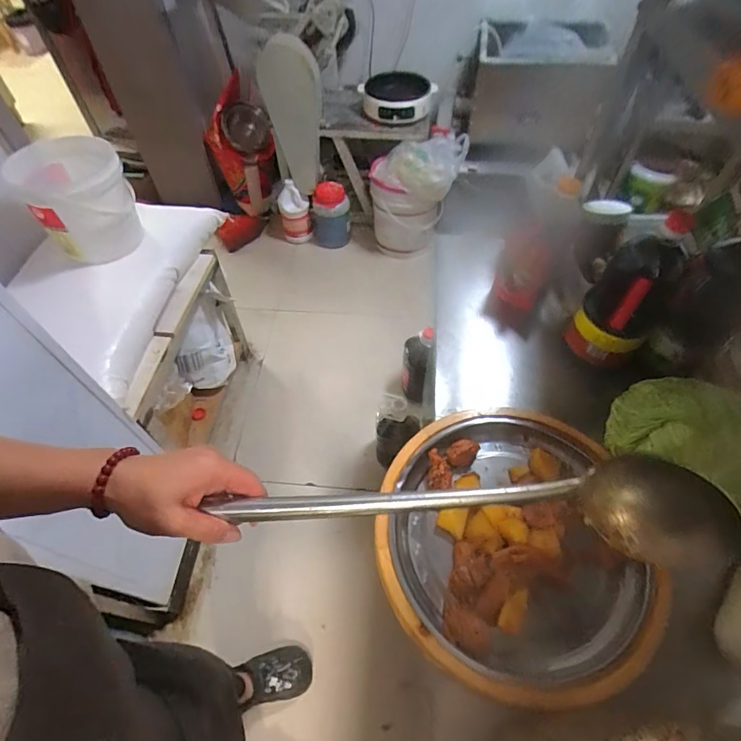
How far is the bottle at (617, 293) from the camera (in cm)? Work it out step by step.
Endpoints: (663, 238), (590, 363)
Physical size: about 23.1 cm
Apparent size = sqrt((663 - 590)^2 + (363 - 238)^2) = 145 px
Focal length: about 430 px
Depth = focal length * physical size / apparent size = 430 * 23.1 / 145 = 68.5 cm
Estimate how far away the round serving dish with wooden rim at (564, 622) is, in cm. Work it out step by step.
Endpoints: (523, 410), (523, 707)
Physical size: about 39.3 cm
Apparent size = 707 - 410 = 297 px
Depth = focal length * physical size / apparent size = 430 * 39.3 / 297 = 56.9 cm
